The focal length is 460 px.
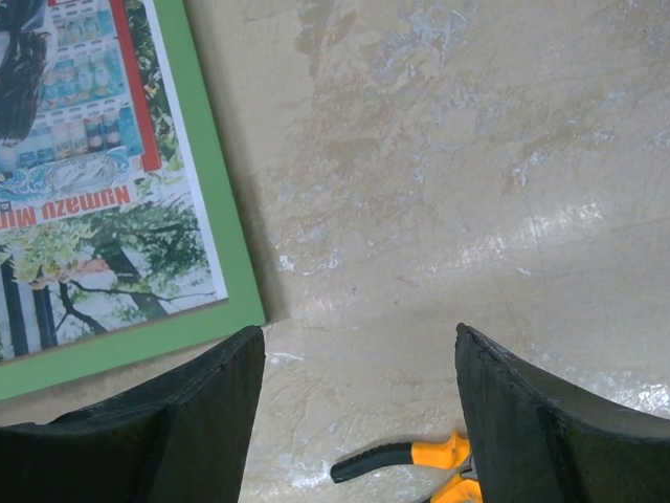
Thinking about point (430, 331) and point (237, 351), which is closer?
point (237, 351)

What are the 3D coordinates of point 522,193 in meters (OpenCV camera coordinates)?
(0.116, -0.036, 0.273)

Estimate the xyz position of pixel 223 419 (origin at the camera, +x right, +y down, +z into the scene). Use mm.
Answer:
(-25, 39, 105)

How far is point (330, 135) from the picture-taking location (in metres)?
0.32

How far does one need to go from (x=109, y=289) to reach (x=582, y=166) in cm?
33.8

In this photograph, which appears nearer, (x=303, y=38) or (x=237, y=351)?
(x=237, y=351)

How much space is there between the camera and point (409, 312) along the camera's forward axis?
0.29 m

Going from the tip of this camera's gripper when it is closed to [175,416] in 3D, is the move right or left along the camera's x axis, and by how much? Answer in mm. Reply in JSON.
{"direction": "left", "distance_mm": 35}

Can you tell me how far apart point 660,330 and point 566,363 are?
0.177 feet

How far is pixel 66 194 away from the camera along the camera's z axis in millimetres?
354

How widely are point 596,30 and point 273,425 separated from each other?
33.0 centimetres

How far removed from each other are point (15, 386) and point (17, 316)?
0.05 metres

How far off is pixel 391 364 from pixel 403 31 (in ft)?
0.72

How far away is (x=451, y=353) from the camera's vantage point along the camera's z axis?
0.28 m

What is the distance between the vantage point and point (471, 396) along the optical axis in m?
0.12

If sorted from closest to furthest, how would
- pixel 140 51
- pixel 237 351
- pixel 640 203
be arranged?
pixel 237 351, pixel 640 203, pixel 140 51

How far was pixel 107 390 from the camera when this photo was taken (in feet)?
1.20

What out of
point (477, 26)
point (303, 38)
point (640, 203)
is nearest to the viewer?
point (640, 203)

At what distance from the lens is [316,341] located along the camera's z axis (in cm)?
31.5

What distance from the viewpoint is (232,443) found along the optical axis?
0.11 metres

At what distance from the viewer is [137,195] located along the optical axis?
0.35 m

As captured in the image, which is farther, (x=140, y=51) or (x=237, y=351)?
(x=140, y=51)

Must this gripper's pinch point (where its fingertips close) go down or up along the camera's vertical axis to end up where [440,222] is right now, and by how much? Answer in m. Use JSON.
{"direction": "up", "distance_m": 0.047}

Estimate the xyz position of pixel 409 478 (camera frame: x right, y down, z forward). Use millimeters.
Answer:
(49, 147, 290)

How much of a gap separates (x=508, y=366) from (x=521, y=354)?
0.616 feet

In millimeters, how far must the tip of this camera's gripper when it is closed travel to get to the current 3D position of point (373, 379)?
164

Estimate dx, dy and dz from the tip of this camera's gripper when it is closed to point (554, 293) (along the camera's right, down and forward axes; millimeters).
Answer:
(124, -3, 117)
